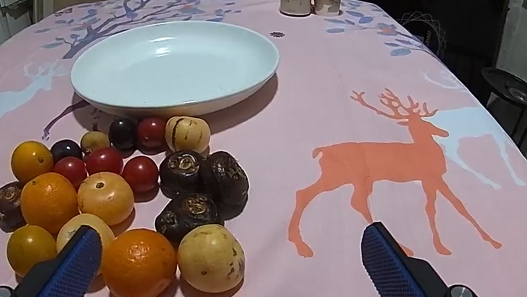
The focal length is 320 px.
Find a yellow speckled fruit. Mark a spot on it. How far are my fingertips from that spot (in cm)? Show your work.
Where the fingertips would meet: pixel (236, 225), depth ≈ 12.9 cm
Yellow speckled fruit: pixel (212, 263), depth ≈ 16.4 cm
Forward = object depth - fingertip depth = 16.4 - 12.9 = 3.5 cm
Right of the fingertips ≈ -1.3 cm
Down from the fingertips ≈ 3.1 cm
Straight-line distance = sqrt(forward^2 + right^2 + down^2) = sqrt(3.5^2 + (-1.3)^2 + 3.1^2) = 4.9 cm
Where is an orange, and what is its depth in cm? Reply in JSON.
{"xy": [139, 263], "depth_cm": 15.9}
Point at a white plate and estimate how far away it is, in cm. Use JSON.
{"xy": [166, 68], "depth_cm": 42.0}
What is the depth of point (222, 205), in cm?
23.5
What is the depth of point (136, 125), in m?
0.29
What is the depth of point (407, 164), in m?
0.27
